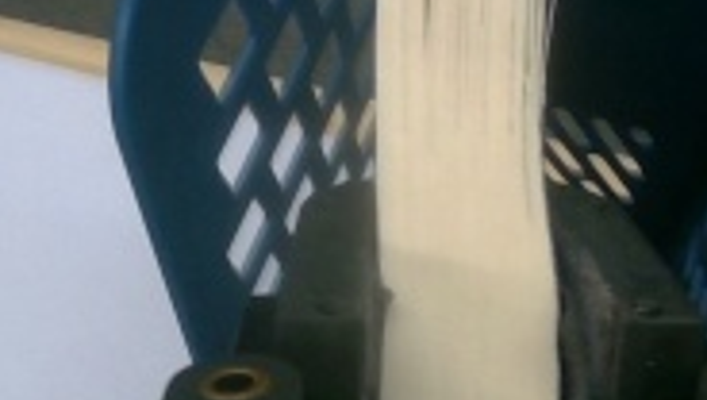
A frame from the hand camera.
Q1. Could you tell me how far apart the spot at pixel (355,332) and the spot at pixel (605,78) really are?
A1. About 15.3 cm

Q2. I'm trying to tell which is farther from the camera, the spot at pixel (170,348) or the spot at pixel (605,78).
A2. The spot at pixel (170,348)

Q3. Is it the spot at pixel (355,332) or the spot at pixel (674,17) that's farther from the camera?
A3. The spot at pixel (674,17)

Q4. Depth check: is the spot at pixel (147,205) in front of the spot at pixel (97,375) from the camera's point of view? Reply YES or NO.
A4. YES

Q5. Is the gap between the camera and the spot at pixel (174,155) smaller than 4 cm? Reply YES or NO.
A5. NO

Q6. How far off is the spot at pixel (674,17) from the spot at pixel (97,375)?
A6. About 28.4 cm

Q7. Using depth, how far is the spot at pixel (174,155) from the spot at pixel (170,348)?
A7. About 28.7 cm

